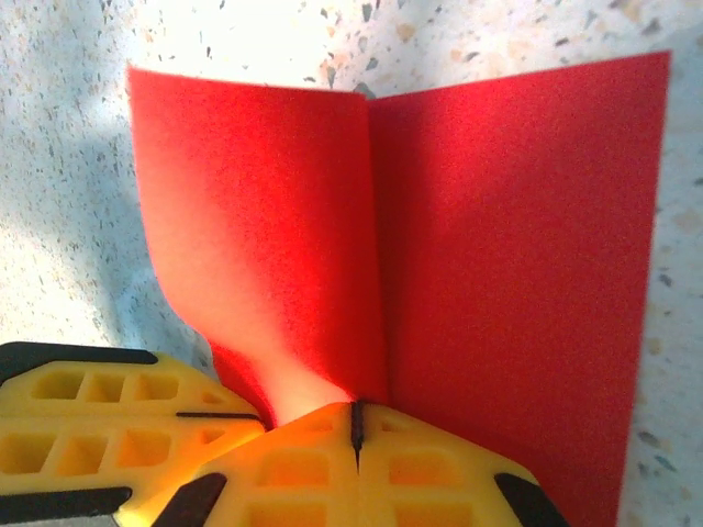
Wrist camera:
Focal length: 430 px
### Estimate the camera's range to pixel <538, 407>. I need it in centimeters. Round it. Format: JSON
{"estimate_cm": 7}

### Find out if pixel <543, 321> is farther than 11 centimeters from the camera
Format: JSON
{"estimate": false}

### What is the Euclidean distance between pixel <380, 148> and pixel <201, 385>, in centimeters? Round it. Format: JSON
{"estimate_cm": 8}

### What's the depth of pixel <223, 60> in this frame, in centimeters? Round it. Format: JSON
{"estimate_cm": 9}

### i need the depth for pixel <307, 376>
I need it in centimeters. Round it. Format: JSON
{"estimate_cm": 10}

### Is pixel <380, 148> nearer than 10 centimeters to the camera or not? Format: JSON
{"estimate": true}

